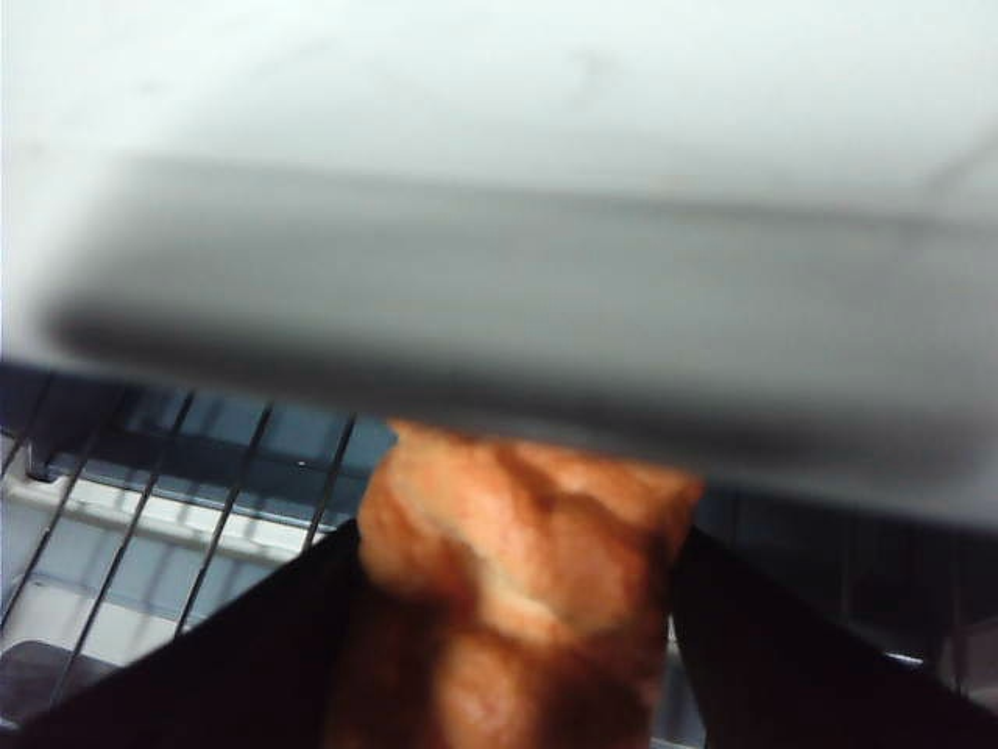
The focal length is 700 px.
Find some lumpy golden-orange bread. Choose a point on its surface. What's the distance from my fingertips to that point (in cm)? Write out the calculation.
Where the fingertips would meet: at (516, 541), depth ~ 12.3 cm
Lumpy golden-orange bread: at (507, 623), depth ~ 9.3 cm
Ahead = object depth - fingertip depth = 9.3 - 12.3 = -3.0 cm
Right of the fingertips ~ -0.1 cm
Down from the fingertips ~ 0.4 cm
Straight-line distance = sqrt(ahead**2 + right**2 + down**2) = sqrt((-3.0)**2 + (-0.1)**2 + 0.4**2) = 3.0 cm
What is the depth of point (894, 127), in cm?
7.6
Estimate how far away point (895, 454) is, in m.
0.092
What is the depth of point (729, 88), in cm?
7.7
